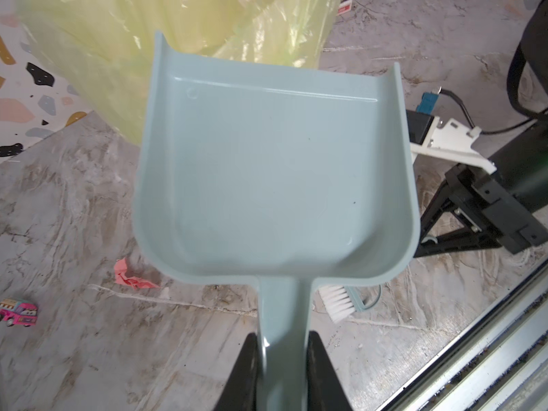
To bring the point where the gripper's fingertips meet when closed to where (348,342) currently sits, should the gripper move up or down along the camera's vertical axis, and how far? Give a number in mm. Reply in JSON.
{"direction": "down", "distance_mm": 119}

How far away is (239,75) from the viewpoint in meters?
0.132

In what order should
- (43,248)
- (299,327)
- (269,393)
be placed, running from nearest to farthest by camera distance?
(269,393)
(299,327)
(43,248)

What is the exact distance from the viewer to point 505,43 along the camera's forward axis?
0.460m

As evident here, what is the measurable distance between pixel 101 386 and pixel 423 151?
0.493m

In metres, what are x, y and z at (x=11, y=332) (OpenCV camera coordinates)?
(-0.415, 0.187, 0.365)

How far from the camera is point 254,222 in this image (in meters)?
0.118

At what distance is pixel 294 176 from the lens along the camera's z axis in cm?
12.5

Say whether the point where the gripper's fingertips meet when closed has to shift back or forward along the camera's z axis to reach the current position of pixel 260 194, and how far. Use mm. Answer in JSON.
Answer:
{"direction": "forward", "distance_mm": 30}

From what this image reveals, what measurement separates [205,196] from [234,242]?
0.086 feet

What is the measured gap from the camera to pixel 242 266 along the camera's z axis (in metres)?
0.111

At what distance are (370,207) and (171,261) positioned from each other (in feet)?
0.327

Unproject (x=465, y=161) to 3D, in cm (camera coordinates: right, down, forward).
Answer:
(16.9, -3.6, 20.1)

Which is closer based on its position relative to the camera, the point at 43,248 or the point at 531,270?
the point at 531,270

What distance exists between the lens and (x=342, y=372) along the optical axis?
0.961 ft

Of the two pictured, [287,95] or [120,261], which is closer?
[287,95]

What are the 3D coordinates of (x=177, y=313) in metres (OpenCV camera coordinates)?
(-0.146, 0.153, 0.346)

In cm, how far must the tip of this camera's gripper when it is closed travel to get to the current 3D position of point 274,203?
6.3

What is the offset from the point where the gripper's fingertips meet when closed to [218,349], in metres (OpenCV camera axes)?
(-0.080, 0.136, 0.230)

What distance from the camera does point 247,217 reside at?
0.119m

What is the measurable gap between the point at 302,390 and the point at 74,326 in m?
0.449

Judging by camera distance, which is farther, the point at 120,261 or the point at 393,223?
the point at 120,261

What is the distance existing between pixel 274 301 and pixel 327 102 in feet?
0.347

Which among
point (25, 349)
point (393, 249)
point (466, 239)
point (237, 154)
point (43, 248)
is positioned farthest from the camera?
point (43, 248)

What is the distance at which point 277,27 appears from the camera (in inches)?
6.24

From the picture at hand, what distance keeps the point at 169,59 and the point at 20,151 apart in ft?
2.071

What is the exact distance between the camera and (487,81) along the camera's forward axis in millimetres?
431
